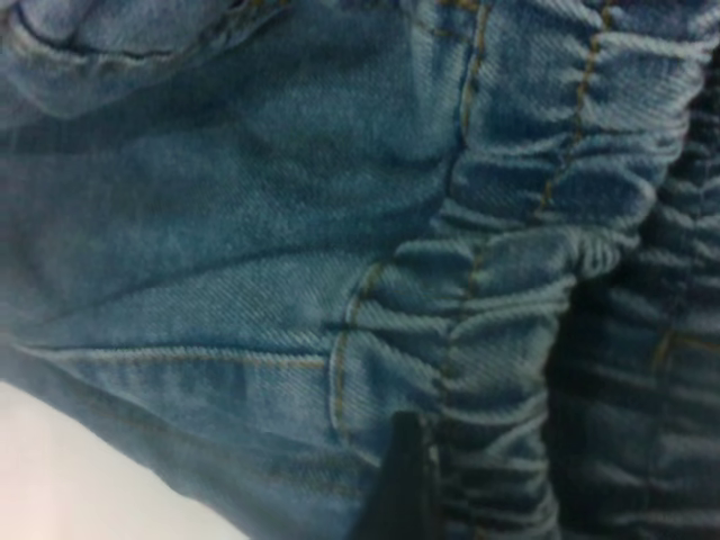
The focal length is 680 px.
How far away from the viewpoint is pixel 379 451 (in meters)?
0.130

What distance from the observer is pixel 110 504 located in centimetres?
21.6

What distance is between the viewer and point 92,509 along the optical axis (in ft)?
0.723

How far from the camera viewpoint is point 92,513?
0.220m

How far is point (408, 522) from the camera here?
8.9 centimetres

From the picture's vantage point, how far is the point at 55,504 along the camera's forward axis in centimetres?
23.0

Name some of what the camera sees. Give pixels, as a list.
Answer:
- waistband (529, 280)

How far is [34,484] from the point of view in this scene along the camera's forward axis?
0.236m
